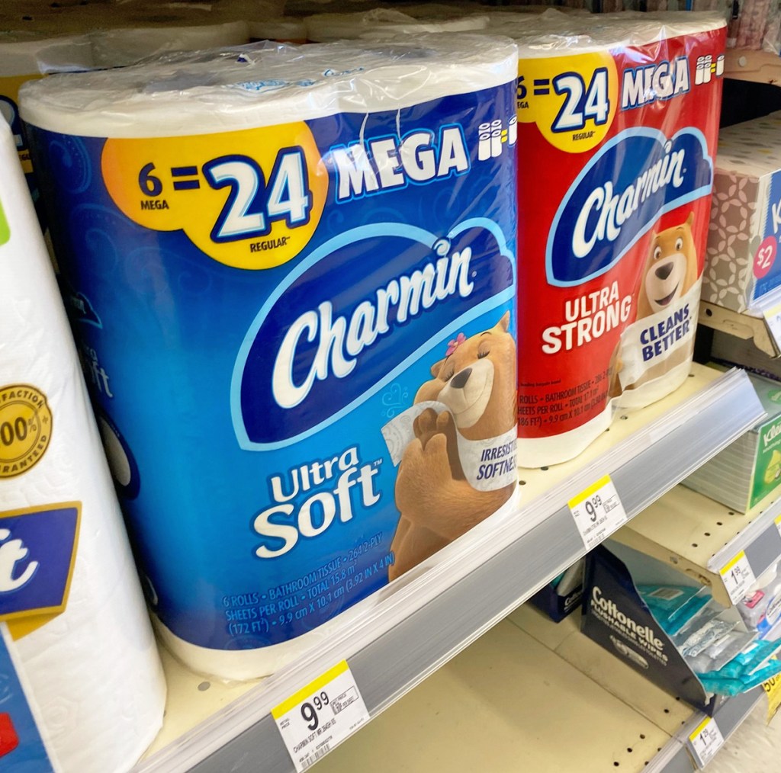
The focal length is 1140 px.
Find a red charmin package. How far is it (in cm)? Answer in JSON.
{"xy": [612, 216], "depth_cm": 78.7}
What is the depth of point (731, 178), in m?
0.925
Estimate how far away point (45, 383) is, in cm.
56.0
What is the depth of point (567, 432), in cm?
83.6
